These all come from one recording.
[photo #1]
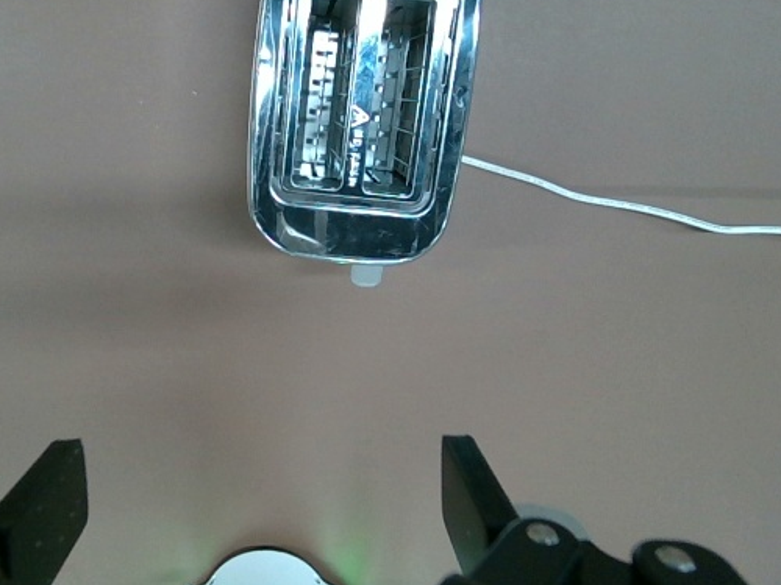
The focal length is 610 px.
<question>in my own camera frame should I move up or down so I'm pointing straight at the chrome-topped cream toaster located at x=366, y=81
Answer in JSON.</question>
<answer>{"value": "up"}</answer>
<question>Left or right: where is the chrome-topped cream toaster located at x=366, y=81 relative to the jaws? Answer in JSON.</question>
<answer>{"value": "right"}</answer>
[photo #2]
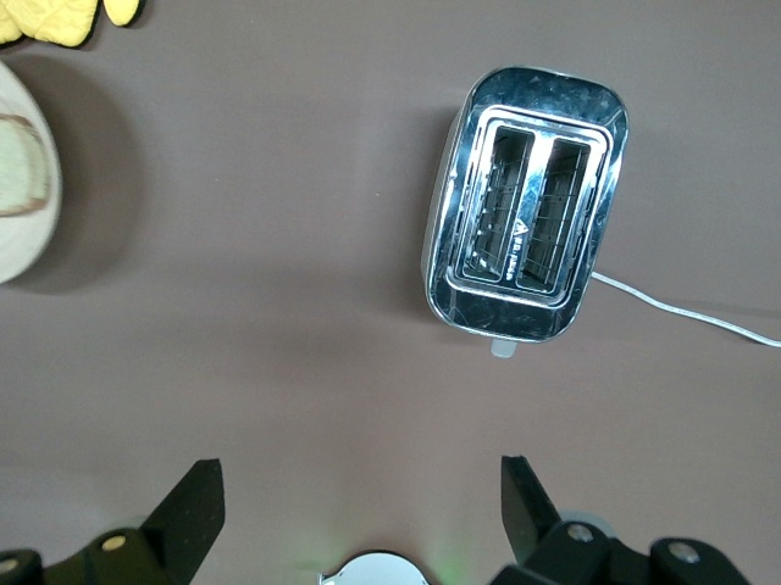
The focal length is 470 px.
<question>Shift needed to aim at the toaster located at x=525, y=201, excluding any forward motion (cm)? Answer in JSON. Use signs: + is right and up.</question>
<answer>{"right_cm": 13.4, "up_cm": 11.3}</answer>
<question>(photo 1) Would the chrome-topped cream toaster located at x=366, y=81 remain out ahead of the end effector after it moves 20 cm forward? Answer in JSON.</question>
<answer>{"value": true}</answer>
